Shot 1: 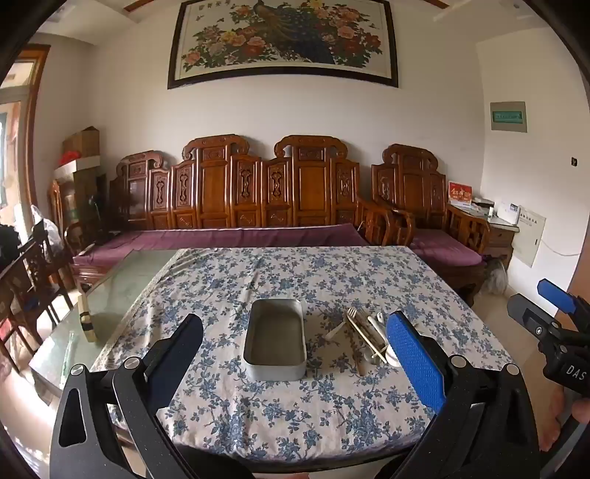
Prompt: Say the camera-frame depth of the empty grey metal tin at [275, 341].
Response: Relative to the camera, the empty grey metal tin at [275, 341] sits at a depth of 49.4cm.

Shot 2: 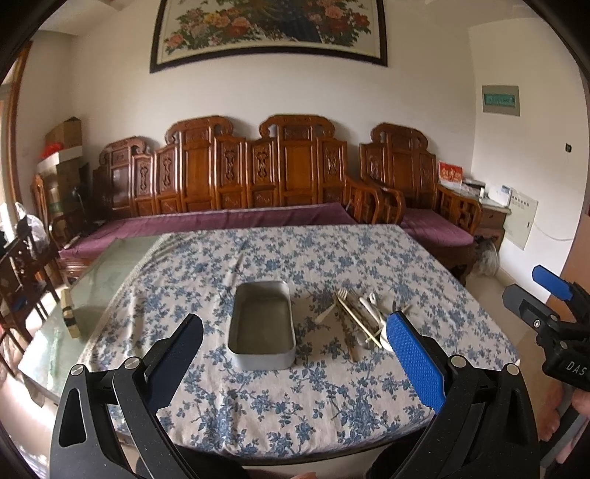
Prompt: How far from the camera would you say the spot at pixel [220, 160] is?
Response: The spot at pixel [220, 160] appears at a camera distance of 141.3cm.

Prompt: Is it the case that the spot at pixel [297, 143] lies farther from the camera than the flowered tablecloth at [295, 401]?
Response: yep

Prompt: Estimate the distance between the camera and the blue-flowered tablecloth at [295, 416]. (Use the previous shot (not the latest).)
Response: Looking through the camera, the blue-flowered tablecloth at [295, 416] is about 32.1cm away.

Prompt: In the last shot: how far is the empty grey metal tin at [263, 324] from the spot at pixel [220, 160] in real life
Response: The straight-line distance between the spot at pixel [220, 160] and the empty grey metal tin at [263, 324] is 129.9cm.

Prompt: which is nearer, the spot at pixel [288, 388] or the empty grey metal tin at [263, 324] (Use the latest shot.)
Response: The spot at pixel [288, 388] and the empty grey metal tin at [263, 324] differ in depth, and the closer of them is the spot at pixel [288, 388].

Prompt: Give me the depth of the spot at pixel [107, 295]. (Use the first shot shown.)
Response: The spot at pixel [107, 295] sits 59.3cm from the camera.

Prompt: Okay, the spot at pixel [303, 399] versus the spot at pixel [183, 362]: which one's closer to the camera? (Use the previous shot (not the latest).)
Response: Looking at the spot at pixel [303, 399] and the spot at pixel [183, 362], the camera sits closer to the spot at pixel [183, 362].

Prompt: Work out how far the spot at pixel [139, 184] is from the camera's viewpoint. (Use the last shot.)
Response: The spot at pixel [139, 184] is at a depth of 138.4cm.

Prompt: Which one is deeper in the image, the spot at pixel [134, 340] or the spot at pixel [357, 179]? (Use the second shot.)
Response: For the spot at pixel [357, 179] versus the spot at pixel [134, 340], the deeper object is the spot at pixel [357, 179].

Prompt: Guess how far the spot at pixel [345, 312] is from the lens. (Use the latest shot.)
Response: The spot at pixel [345, 312] has a depth from the camera of 51.4cm.

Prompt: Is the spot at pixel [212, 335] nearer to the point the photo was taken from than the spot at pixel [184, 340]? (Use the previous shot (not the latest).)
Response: nope

